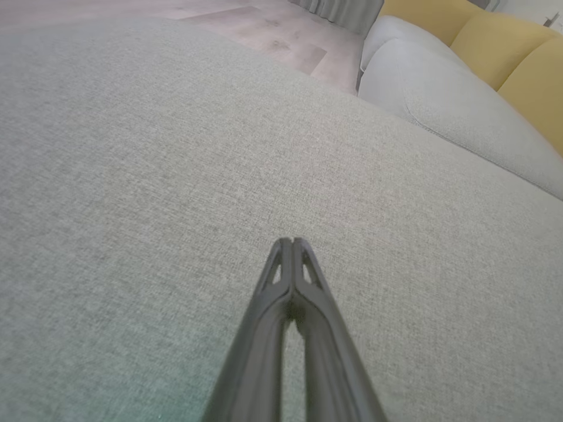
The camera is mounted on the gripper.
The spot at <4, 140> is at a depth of 151 millimeters.
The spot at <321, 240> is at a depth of 167 millimeters.
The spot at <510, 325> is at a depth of 165 millimeters.
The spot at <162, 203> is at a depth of 152 millimeters.
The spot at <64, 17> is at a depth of 1085 millimeters.
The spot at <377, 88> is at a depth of 921 millimeters.
